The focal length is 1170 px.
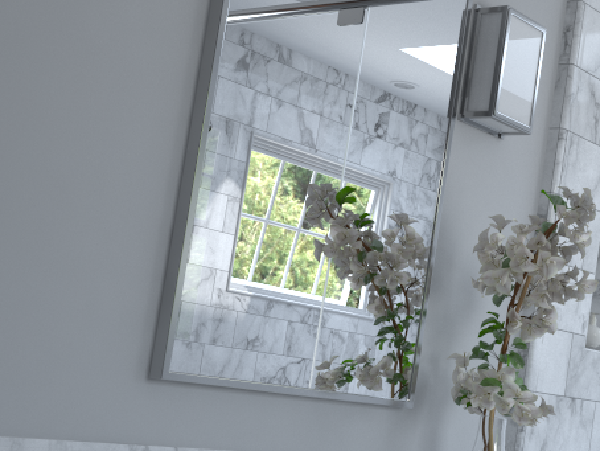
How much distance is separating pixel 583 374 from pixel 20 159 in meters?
4.26

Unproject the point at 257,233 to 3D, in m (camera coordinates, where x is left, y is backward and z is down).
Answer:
(0.08, -2.14, 0.01)

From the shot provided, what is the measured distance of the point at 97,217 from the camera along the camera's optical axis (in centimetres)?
193

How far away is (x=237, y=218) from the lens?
6.92 feet

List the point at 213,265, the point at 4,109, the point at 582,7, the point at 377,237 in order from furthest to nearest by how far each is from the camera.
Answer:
the point at 582,7, the point at 377,237, the point at 213,265, the point at 4,109

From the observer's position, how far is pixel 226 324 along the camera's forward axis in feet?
6.89

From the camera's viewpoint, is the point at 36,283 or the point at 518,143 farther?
the point at 518,143

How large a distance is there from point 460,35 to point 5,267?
3.90ft

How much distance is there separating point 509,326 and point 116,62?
100 cm

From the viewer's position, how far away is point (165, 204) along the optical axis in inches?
79.8

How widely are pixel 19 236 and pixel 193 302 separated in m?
0.35

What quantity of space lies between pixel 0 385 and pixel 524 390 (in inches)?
41.5

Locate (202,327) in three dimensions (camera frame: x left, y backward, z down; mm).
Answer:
(169, -2059, 178)

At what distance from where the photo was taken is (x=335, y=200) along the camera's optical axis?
2289 millimetres

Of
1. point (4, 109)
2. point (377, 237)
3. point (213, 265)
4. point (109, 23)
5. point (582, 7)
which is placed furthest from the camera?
point (582, 7)

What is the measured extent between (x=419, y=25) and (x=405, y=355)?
69cm

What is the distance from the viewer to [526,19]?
2.62 metres

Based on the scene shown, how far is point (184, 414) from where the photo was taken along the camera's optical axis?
2.07m

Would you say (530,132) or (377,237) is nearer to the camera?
(377,237)

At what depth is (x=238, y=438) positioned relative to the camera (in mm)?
2163

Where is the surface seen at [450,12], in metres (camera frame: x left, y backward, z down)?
(-0.32, -2.53, -0.46)

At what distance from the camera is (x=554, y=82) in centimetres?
288
